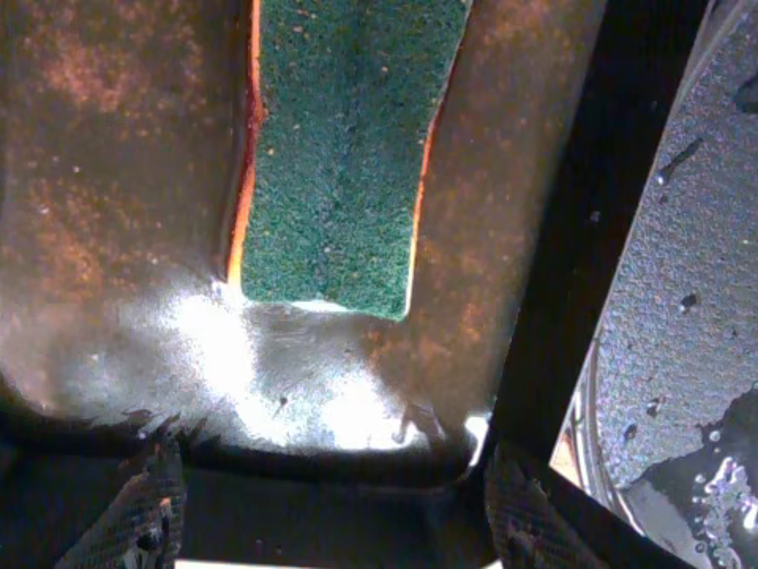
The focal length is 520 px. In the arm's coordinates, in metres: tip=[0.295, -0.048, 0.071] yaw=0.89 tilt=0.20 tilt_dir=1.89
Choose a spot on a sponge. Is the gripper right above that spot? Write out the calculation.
Sponge: at (351, 56)
Going straight down, the gripper lands at: (308, 323)
Gap right in the picture: about 0.009 m
Gap up in the picture: about 0.077 m
Picture right, in the arm's axes = (cos(yaw), sin(yaw)) = (cos(0.89), sin(0.89)) = (0.629, 0.777)
Picture up, in the arm's axes = (-sin(yaw), cos(yaw)) = (-0.777, 0.629)
Move = gap right * picture right + gap up * picture up = 0.009 * (0.629, 0.777) + 0.077 * (-0.777, 0.629) = (-0.054, 0.055) m
Target = tip + move = (0.295, -0.048) + (-0.054, 0.055) = (0.241, 0.007) m
Distance to move = sqrt((-0.054)^2 + 0.055^2) = 0.077 m
Lined up (within 0.02 m)? 0.077 >= 0.02, so no
